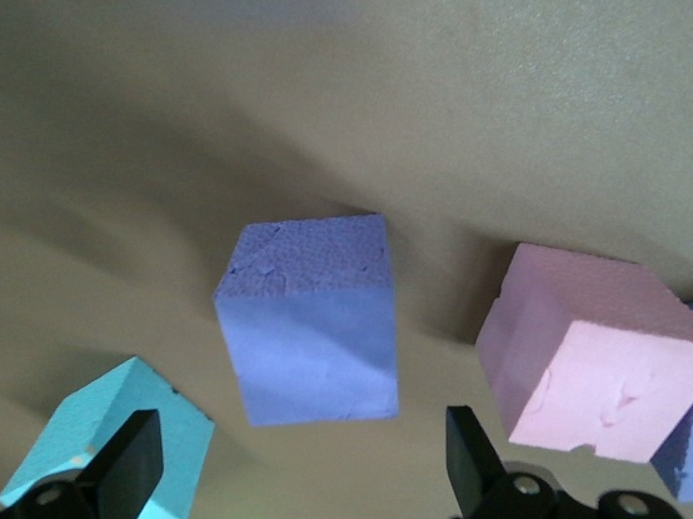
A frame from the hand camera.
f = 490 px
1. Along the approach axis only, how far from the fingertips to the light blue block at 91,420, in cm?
5.2 cm
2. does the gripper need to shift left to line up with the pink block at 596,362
nope
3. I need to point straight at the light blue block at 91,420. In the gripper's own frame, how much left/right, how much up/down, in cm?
10.0 cm left and 3.0 cm down
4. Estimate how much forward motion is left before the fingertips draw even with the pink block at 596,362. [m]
0.006 m
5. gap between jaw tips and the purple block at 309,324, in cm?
3.0 cm
